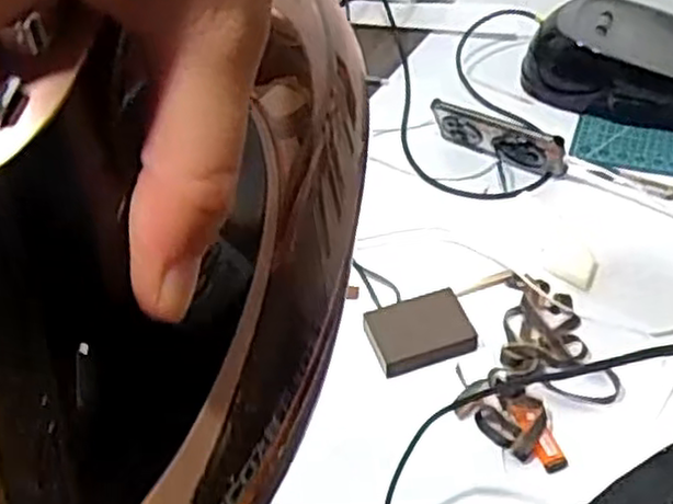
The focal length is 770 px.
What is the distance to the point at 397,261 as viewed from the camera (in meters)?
0.845

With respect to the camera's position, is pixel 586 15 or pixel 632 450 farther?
pixel 586 15

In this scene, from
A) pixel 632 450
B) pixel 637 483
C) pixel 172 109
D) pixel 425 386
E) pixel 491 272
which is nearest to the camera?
pixel 172 109

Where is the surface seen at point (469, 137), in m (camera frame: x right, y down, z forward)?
(0.163, -0.140, 0.964)

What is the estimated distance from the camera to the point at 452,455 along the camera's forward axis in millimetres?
690

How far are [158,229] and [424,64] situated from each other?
102.9cm

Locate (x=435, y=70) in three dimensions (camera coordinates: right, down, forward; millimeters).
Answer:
(141, -259, 1125)

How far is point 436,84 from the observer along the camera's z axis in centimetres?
110.8

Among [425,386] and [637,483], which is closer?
[637,483]

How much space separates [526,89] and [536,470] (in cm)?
59.3

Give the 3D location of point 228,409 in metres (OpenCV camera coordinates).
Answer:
(-0.026, 0.038, 0.187)

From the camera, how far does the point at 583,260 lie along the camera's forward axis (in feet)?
2.760

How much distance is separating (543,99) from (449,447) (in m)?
0.554

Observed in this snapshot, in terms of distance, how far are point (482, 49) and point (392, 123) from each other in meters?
0.208

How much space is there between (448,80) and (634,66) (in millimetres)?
240

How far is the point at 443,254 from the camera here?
0.857 metres

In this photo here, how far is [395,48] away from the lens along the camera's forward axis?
3.772 ft

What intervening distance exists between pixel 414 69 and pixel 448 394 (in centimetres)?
54.2

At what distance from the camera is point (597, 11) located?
1022 millimetres

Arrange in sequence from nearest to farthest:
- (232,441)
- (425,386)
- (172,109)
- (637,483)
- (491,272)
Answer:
(172,109) < (232,441) < (637,483) < (425,386) < (491,272)

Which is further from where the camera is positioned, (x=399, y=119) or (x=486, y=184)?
(x=399, y=119)

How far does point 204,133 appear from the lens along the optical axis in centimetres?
14.9

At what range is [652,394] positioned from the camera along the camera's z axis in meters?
0.722
